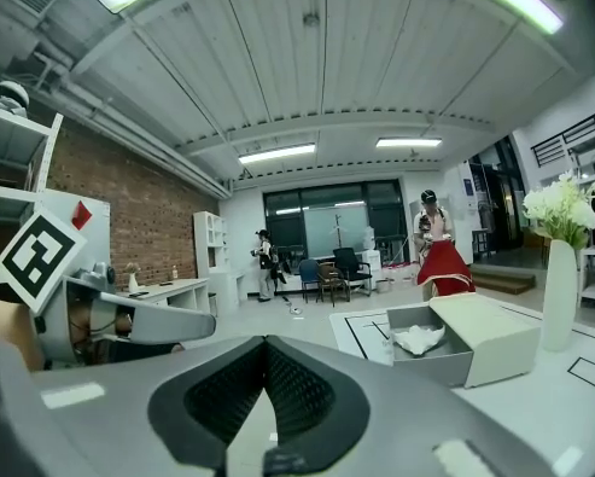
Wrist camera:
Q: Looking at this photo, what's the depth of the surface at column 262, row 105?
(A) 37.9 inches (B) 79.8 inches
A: B
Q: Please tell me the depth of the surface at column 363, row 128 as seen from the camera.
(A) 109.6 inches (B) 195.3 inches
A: A
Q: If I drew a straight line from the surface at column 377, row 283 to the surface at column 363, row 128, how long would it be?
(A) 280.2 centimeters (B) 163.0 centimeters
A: A
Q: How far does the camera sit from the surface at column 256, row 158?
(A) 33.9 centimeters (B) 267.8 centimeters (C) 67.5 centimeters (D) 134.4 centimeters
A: B
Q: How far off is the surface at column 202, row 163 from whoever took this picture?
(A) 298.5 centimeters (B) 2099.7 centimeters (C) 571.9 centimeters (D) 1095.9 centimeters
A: A
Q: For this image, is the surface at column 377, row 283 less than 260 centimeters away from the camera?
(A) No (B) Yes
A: A
